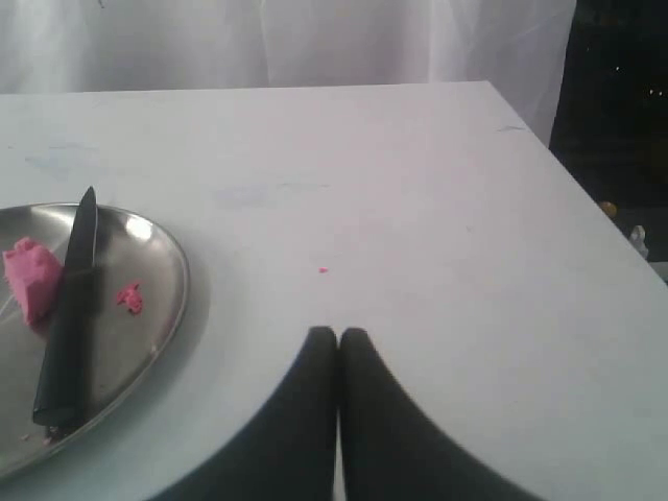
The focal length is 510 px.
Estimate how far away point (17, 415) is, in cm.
29.3
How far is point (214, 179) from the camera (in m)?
0.504
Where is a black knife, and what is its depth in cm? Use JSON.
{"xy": [58, 399], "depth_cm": 28.9}
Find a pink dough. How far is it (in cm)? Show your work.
Position in the image: (33, 270)
Endpoints: (20, 240), (49, 307)
Size in pixels = sqrt((49 - 20)^2 + (307 - 240)^2) = 73 px
Real size: about 5.3 cm
Depth = focal length * real size / size in pixels = 510 * 5.3 / 73 = 37.0 cm
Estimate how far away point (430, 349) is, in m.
0.326
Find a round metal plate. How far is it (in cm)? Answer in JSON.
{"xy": [136, 249], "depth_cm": 40.4}
